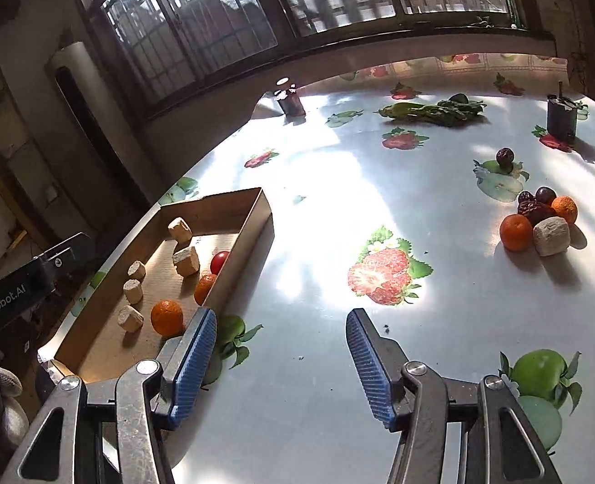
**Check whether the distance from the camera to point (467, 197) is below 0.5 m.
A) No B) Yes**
B) Yes

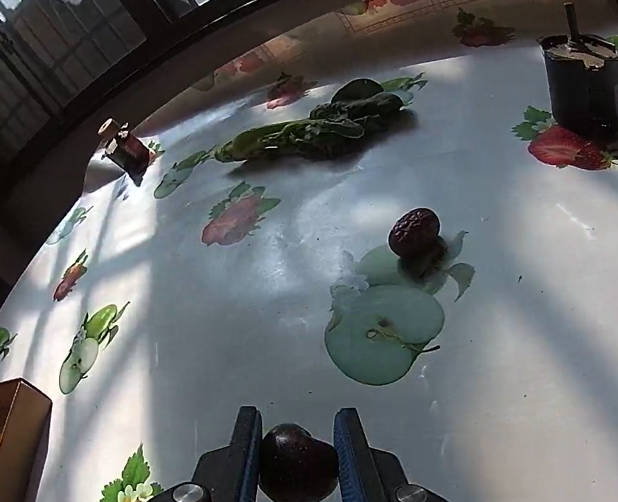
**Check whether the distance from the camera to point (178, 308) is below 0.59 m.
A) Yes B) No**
A) Yes

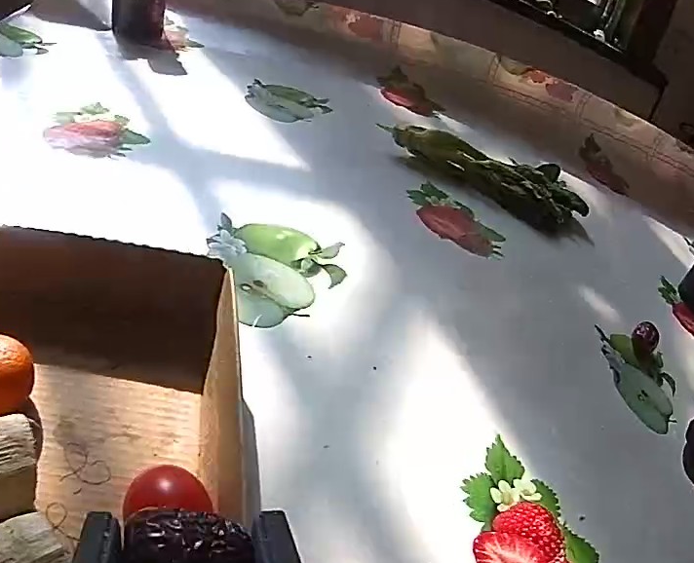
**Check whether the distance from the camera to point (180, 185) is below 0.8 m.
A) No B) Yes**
B) Yes

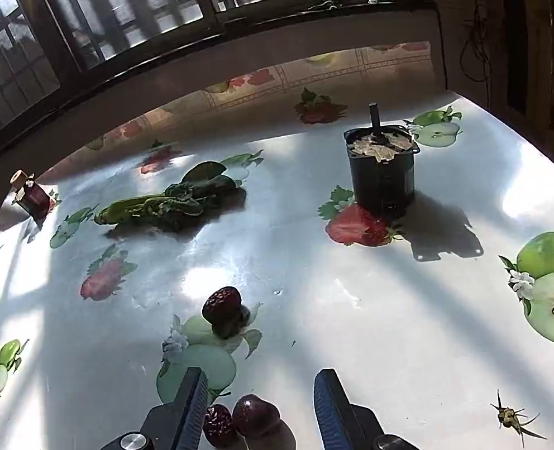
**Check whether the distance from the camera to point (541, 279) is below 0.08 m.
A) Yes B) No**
B) No

